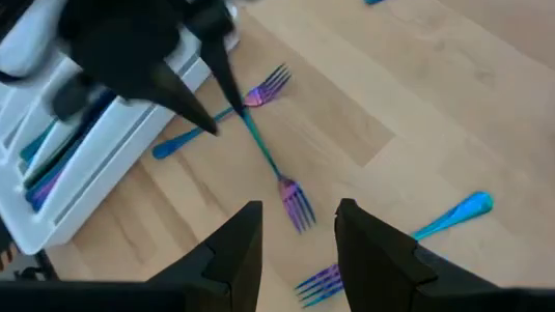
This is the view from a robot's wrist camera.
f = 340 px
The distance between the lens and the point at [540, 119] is 31.4 centimetres.
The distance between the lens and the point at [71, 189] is 42.8 centimetres.
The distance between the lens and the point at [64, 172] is 41.4 centimetres.
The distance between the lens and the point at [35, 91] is 48.3 centimetres.
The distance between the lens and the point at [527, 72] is 32.6 centimetres.
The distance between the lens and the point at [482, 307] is 4.4 centimetres.
